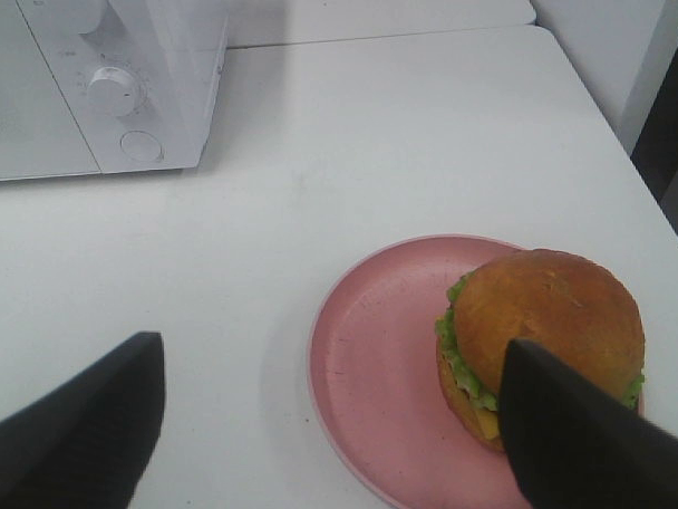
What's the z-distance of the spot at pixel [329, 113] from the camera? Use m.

0.584

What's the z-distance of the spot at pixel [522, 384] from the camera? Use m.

0.107

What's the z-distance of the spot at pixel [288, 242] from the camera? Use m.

0.472

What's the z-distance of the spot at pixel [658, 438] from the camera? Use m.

0.079

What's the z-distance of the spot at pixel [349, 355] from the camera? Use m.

0.378

